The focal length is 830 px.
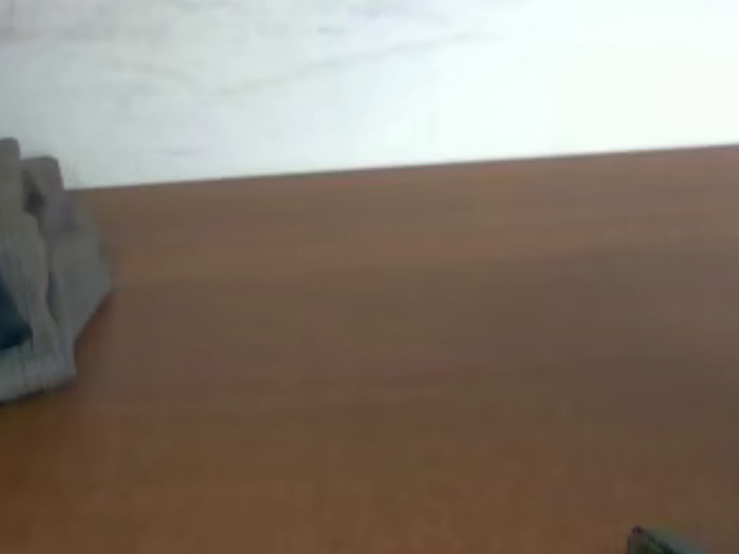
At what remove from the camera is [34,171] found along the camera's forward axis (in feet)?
1.816

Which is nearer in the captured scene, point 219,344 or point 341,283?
point 219,344

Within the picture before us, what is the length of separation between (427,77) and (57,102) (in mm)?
267

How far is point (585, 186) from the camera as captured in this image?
601 mm

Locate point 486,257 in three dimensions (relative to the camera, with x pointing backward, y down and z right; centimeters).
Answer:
(-51.5, -1.1, 6.7)

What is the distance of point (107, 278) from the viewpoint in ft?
1.543

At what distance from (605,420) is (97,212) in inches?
14.26

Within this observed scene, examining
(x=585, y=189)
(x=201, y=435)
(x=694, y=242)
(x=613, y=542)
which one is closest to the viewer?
(x=613, y=542)

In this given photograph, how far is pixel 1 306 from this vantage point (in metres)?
0.381

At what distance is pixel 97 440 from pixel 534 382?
0.678ft

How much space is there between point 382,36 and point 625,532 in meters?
0.378

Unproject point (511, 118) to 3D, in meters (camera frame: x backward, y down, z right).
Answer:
(-0.632, -0.116, 0.100)

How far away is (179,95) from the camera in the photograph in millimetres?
581

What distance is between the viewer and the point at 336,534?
0.322 m

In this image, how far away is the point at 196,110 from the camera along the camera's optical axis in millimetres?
589

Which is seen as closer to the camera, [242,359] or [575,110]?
[242,359]

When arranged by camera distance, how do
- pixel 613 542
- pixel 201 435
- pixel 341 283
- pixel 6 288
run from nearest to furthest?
pixel 613 542
pixel 201 435
pixel 6 288
pixel 341 283

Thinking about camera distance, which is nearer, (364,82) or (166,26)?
(166,26)

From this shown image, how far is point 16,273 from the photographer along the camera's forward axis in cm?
42.5

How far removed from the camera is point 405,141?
2.060 feet

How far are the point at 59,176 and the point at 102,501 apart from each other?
31.7cm

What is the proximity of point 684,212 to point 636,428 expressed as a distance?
0.227 metres

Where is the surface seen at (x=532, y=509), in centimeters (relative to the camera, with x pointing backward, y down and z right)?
(-33.8, 9.1, 6.2)
